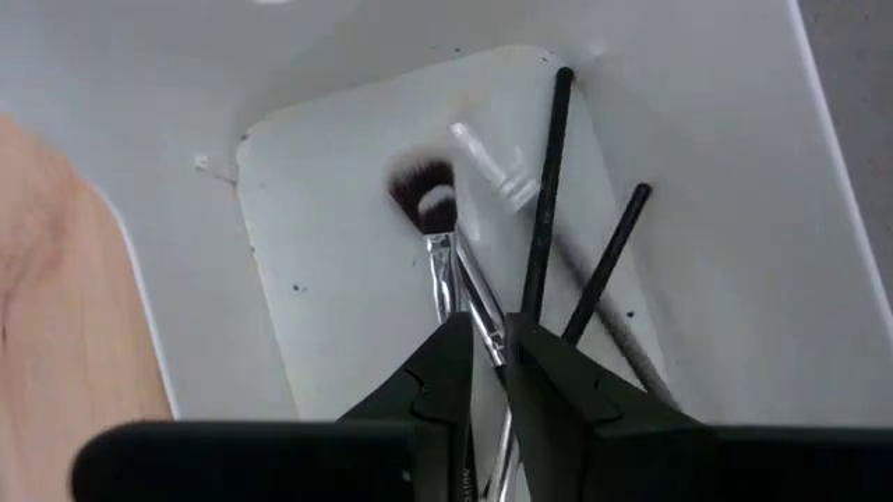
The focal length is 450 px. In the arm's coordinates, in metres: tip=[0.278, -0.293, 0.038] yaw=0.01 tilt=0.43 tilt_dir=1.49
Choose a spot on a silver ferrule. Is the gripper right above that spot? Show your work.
Silver ferrule: at (444, 265)
Where the gripper would land: (473, 315)
Gap right in the picture: about -0.010 m
Gap up in the picture: about 0.016 m
Picture right, in the arm's axes = (cos(yaw), sin(yaw)) = (cos(0.01), sin(0.01)) = (1.000, 0.010)
Picture up, in the arm's axes = (-sin(yaw), cos(yaw)) = (-0.010, 1.000)
Move = gap right * picture right + gap up * picture up = -0.010 * (1.000, 0.010) + 0.016 * (-0.010, 1.000) = (-0.010, 0.016) m
Target = tip + move = (0.278, -0.293) + (-0.010, 0.016) = (0.268, -0.277) m
Distance to move = sqrt((-0.010)^2 + 0.016^2) = 0.019 m
Lined up (within 0.02 m)? 0.019 < 0.02, so yes
